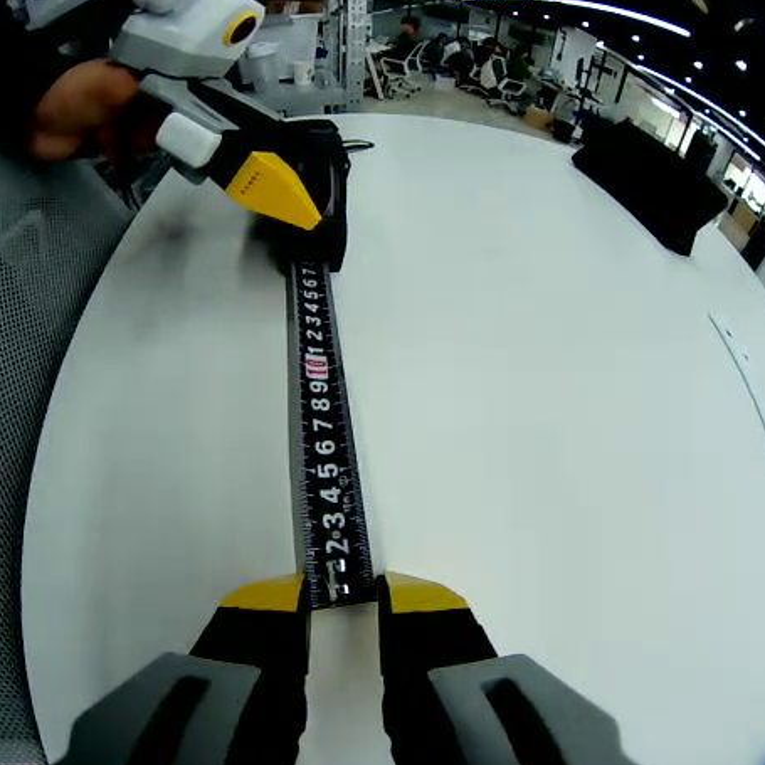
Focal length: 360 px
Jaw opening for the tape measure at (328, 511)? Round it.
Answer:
1 inch
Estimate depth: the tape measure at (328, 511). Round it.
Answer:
5 inches
